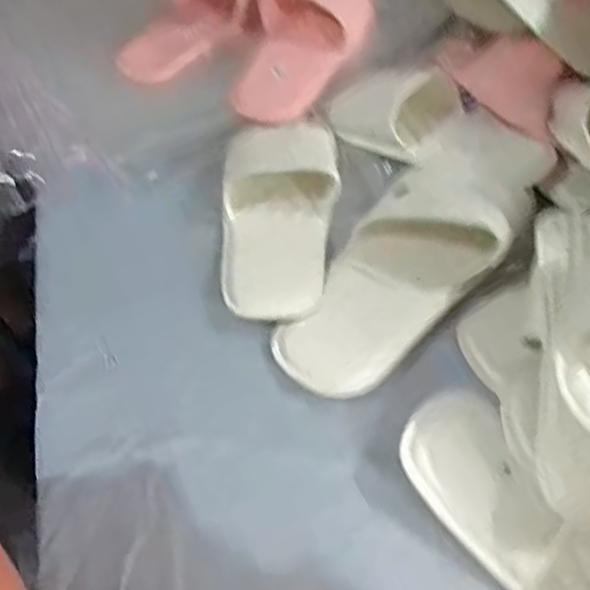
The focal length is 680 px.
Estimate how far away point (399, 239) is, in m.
0.510
